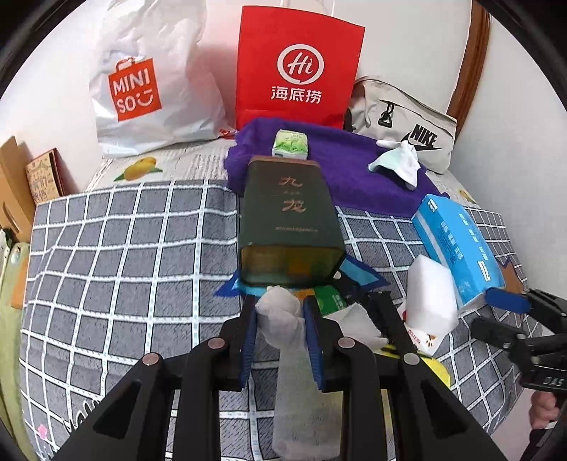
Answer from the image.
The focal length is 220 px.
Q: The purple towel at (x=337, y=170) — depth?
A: 0.329 m.
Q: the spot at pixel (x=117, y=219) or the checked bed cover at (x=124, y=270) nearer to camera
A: The checked bed cover at (x=124, y=270).
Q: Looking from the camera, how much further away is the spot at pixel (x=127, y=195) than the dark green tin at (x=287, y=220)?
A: 0.056 m.
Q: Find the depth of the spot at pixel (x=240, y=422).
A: 0.111 m.
